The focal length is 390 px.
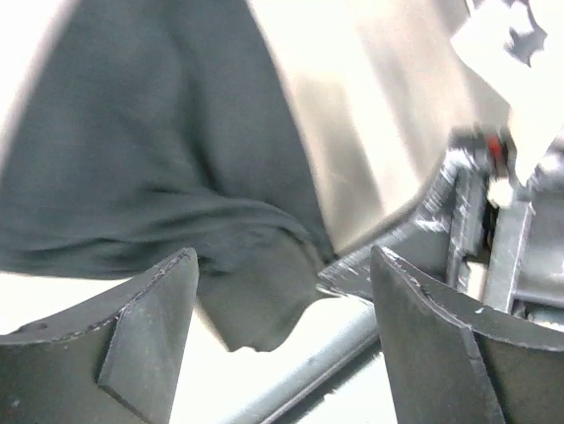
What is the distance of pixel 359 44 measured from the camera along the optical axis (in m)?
0.275

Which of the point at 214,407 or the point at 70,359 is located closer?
the point at 70,359

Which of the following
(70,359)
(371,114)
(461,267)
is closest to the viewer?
(70,359)

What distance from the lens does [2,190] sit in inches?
6.96

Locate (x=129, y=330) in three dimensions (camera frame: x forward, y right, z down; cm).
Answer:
(8.7, -3.5, 2.7)

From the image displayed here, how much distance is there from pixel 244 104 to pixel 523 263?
0.161 m

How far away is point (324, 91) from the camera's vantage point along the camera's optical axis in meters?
0.261

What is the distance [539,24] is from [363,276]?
14.7 centimetres

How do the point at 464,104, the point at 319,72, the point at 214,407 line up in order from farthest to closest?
the point at 464,104, the point at 319,72, the point at 214,407

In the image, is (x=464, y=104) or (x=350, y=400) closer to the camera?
(x=350, y=400)

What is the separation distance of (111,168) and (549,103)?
0.641 feet

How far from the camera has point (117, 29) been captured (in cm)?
19.4

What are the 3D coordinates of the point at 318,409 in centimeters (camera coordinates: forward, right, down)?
(26.2, 2.5, 13.4)

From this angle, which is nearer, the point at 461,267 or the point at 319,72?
the point at 461,267

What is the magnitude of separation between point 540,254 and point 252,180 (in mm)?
150

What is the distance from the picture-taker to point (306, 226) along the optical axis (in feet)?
0.831

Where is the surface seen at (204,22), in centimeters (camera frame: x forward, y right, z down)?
(20.2, -4.2, -10.1)

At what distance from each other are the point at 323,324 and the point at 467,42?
0.622 feet

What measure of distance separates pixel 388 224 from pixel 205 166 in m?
0.107

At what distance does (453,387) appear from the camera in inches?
3.01

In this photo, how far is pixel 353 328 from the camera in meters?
0.282

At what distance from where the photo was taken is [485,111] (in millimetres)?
340

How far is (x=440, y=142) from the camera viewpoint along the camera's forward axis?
314 mm
